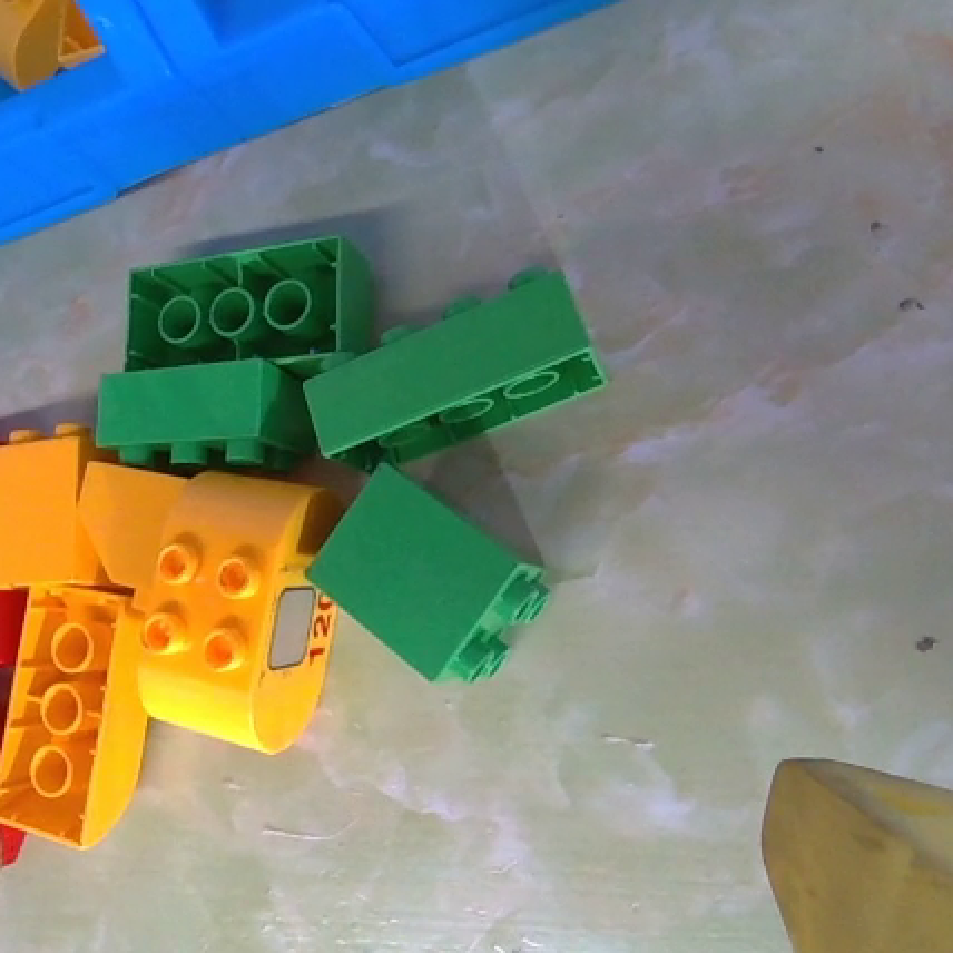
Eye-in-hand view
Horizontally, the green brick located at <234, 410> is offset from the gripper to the left.
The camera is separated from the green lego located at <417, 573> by 0.184 m.
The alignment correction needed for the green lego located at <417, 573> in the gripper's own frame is 0.010 m right and 0.024 m down.
